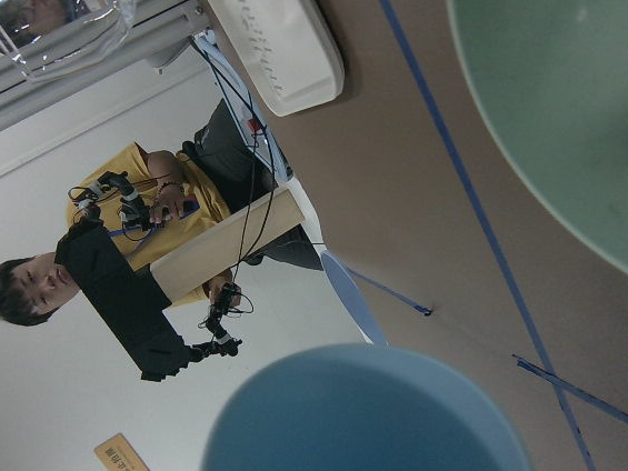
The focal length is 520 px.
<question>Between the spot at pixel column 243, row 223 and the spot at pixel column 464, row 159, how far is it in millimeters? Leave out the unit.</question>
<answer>1020</answer>
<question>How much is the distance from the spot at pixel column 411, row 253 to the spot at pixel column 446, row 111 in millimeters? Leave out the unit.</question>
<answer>199</answer>
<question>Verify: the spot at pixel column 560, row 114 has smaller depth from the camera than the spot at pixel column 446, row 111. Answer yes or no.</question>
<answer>Yes</answer>
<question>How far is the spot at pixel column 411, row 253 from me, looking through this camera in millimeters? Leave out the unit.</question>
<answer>475</answer>
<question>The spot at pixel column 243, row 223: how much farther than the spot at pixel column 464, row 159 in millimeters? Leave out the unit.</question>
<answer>985</answer>
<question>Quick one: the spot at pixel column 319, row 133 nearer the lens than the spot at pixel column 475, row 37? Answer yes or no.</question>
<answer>No</answer>
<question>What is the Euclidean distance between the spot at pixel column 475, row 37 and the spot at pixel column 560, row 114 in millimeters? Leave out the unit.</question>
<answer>37</answer>
